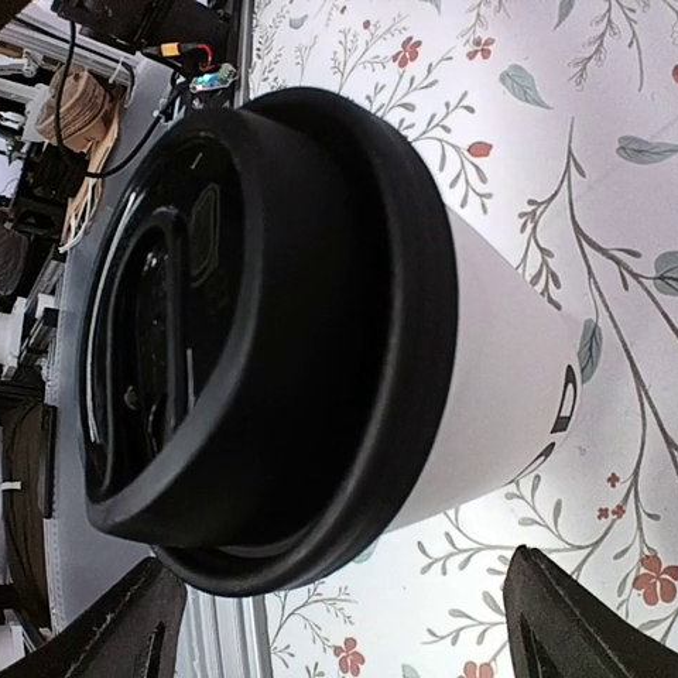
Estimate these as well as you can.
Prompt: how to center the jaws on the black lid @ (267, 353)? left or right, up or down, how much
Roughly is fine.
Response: 1cm to the left, 7cm up

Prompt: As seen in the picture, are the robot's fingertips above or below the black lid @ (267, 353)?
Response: Below

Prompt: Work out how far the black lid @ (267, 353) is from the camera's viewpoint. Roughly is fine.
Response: About 5cm

